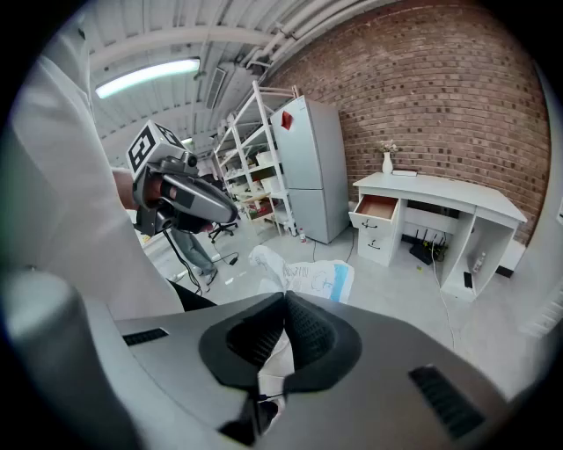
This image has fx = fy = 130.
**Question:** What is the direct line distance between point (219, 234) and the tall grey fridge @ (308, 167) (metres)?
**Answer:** Straight-line distance, point (219, 234) to the tall grey fridge @ (308, 167): 2.400 m.

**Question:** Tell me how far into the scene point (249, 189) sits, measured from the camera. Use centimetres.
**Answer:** From the viewpoint of this photo, point (249, 189) is 311.7 cm away.

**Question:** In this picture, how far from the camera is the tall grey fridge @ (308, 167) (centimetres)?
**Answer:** The camera sees the tall grey fridge @ (308, 167) at a depth of 129.9 cm.

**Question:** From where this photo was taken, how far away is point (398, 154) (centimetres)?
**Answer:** Point (398, 154) appears at a camera distance of 103.4 cm.

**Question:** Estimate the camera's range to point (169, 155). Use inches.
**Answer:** From the lens, point (169, 155) is about 6.0 in away.

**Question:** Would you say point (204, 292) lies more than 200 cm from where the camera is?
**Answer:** no

